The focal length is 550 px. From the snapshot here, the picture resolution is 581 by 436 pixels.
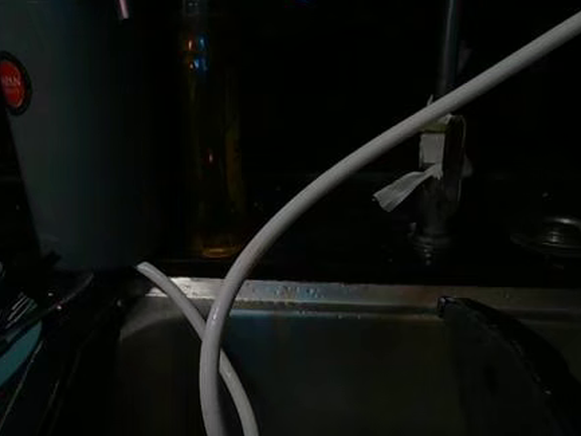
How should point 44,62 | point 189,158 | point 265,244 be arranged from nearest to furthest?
point 265,244
point 44,62
point 189,158

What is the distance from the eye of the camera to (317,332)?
1.443 ft

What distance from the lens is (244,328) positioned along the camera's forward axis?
0.44 meters

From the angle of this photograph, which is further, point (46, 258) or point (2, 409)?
point (46, 258)

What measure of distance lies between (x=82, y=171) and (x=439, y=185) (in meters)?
0.28

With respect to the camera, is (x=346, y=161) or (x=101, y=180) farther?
(x=101, y=180)

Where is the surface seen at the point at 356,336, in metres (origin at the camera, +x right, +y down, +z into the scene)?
(0.052, 0.095, 0.438)

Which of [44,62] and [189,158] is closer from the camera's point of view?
[44,62]

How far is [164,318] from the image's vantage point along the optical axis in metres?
0.43

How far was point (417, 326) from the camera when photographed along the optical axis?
0.43 m

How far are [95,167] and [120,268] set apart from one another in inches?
3.63

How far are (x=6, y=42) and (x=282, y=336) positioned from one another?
30.8 centimetres

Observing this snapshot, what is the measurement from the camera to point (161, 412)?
430mm

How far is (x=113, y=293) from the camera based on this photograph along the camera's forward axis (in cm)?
44.4

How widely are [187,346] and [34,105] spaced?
0.730 ft

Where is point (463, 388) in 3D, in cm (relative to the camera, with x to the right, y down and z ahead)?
(3.1, 3.0, 9.9)

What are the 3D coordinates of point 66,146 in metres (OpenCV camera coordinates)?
(-0.172, -0.055, 0.405)

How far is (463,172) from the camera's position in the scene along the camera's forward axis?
0.42m

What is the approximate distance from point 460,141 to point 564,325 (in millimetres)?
154

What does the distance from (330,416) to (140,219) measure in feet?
0.77

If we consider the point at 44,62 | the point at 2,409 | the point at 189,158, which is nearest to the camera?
the point at 2,409

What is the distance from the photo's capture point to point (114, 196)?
430 mm

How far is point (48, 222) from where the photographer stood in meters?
0.43
